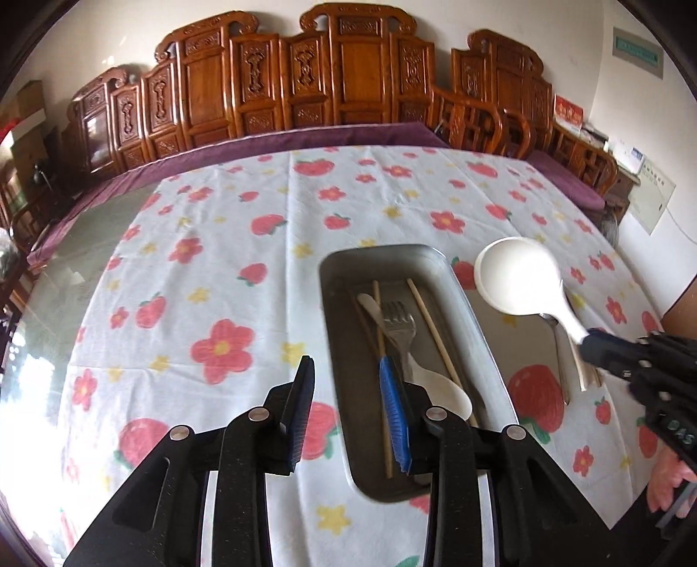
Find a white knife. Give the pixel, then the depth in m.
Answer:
(371, 308), 0.261 m

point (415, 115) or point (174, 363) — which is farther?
point (415, 115)

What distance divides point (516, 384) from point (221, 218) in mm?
452

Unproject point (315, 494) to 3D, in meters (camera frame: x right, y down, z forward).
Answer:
(-0.025, 0.152, 0.164)

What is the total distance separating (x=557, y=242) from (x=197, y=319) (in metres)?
0.562

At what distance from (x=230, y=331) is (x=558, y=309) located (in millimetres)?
285

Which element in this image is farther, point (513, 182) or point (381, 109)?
point (381, 109)

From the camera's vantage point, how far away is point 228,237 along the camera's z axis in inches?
13.64

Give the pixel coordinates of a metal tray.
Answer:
[435, 270]

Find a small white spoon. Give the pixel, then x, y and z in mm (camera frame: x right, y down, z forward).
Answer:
[444, 393], at (79, 79, 200)

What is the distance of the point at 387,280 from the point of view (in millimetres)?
287

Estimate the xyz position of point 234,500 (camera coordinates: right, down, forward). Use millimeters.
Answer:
(-25, 46, 43)

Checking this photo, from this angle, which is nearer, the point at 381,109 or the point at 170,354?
the point at 170,354

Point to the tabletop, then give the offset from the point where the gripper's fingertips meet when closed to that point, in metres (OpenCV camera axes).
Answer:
[217, 243], offset (-0.183, -0.109, 0.209)

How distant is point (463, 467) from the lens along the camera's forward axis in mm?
54

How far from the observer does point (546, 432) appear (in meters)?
0.182

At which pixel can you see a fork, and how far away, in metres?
[398, 326], 0.247 metres

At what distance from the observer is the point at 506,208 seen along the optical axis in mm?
414

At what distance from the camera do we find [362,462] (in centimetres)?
17.8

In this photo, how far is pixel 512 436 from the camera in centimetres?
6.0

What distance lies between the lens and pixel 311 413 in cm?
20.7

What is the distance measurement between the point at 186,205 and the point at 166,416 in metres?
0.381
